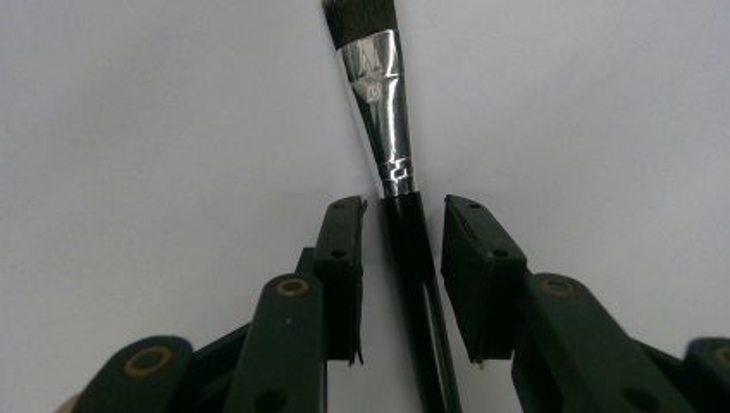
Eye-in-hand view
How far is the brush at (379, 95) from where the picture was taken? Somewhere near 3.6 inches.
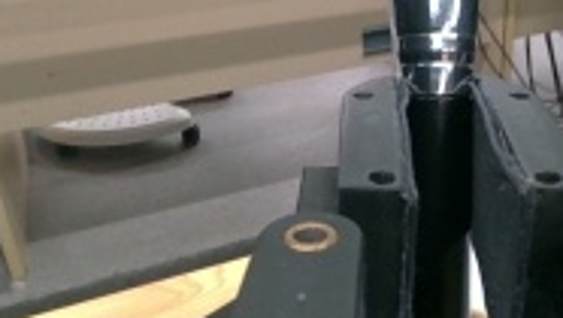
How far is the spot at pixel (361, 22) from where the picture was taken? Somewhere near 55.9 inches.
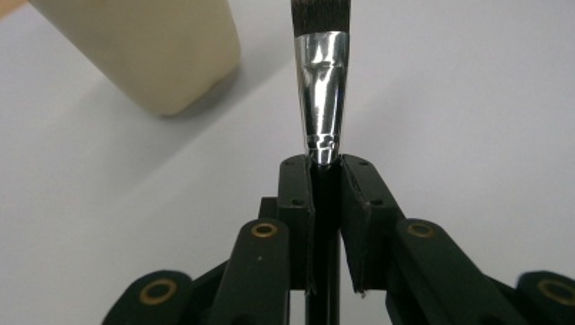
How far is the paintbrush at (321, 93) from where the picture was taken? Somewhere near 3.6 inches.
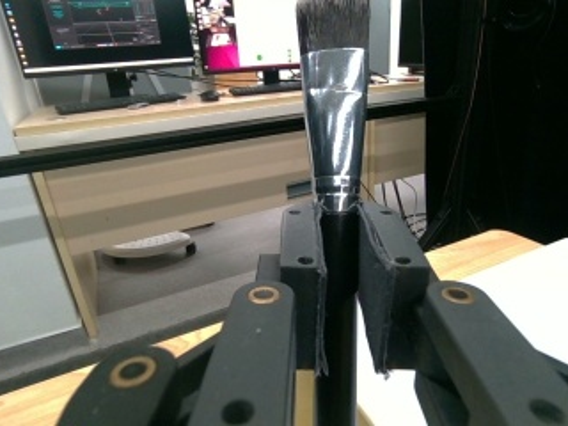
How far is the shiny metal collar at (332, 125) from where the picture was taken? Somewhere near 3.7 inches.
